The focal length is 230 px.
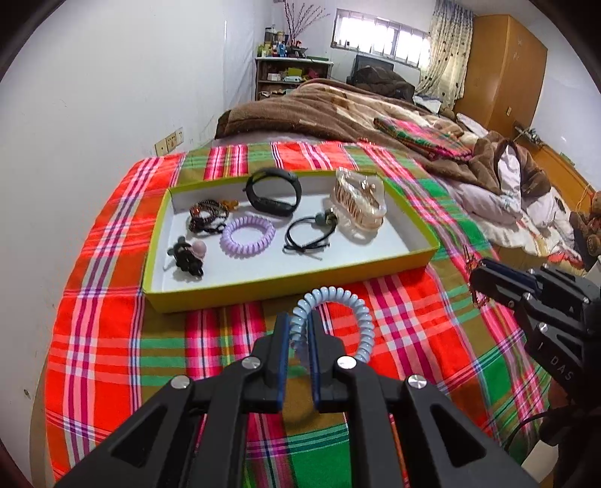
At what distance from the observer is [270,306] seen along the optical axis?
18.8 cm

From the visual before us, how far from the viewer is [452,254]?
0.819 feet

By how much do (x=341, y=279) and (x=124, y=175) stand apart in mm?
1030

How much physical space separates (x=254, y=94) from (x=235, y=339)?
243.4 centimetres

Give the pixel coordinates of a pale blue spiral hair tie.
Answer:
[361, 319]

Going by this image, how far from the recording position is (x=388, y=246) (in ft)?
0.805

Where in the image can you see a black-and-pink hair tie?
(188,255)

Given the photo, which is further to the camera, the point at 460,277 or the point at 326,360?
the point at 460,277

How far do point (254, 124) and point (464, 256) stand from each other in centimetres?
48.8

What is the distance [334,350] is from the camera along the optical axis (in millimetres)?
88

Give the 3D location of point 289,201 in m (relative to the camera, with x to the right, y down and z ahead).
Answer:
(-0.010, -0.071, 0.283)

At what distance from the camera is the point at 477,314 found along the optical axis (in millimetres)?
196

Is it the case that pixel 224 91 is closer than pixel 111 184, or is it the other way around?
pixel 111 184

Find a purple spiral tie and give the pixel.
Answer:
(248,237)

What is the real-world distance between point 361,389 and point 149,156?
3.994ft

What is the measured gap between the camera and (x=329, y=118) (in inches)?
21.39

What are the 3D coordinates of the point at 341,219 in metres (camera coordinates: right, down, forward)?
(0.052, -0.045, 0.265)

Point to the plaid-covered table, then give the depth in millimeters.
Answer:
(113, 338), 146 millimeters

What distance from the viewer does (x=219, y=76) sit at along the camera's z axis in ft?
3.885

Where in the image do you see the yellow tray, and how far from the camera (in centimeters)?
(286, 278), 17.2 centimeters

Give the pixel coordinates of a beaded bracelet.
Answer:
(209, 218)

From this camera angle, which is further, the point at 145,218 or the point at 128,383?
the point at 145,218

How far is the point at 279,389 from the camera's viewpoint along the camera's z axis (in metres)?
0.070
